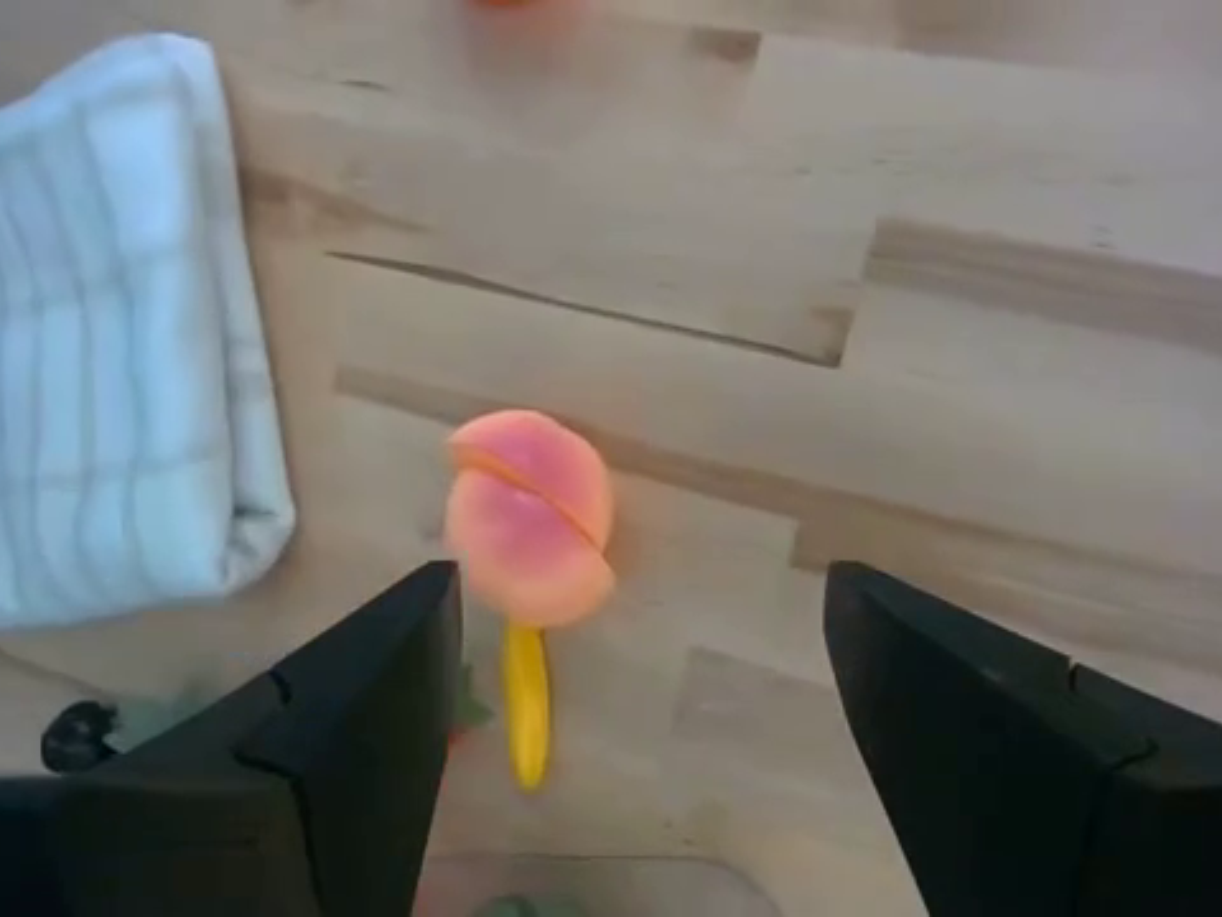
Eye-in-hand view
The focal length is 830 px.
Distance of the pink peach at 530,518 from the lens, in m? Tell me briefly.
The pink peach at 530,518 lies at roughly 0.216 m from the camera.
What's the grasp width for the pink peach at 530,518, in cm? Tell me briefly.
A grasp on the pink peach at 530,518 requires a jaw opening of about 4.6 cm.
